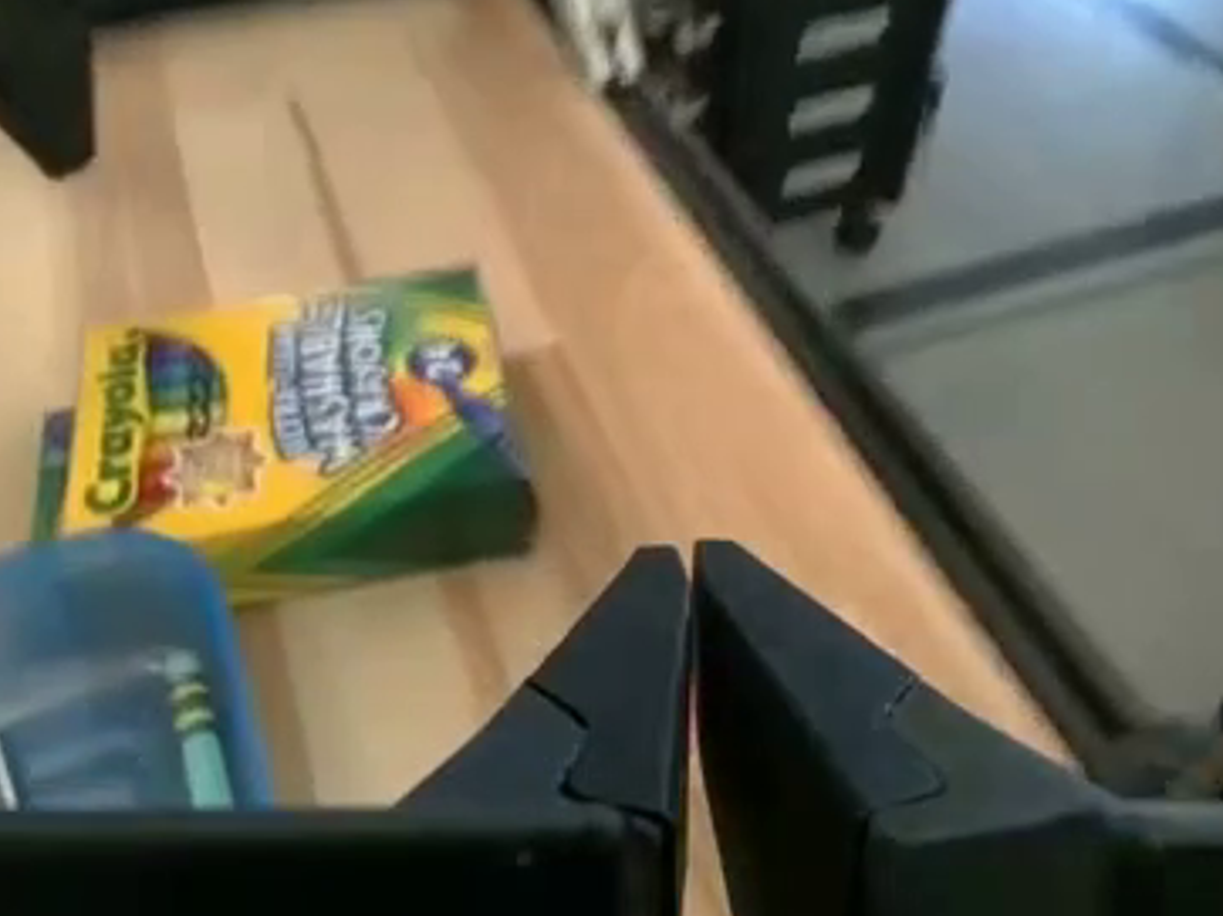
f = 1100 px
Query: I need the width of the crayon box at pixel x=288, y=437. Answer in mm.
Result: 97 millimetres
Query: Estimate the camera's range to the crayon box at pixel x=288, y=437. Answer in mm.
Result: 239 millimetres
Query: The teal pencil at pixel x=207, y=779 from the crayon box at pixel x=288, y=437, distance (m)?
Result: 0.072 metres
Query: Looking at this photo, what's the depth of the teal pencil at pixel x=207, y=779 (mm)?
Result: 203 millimetres
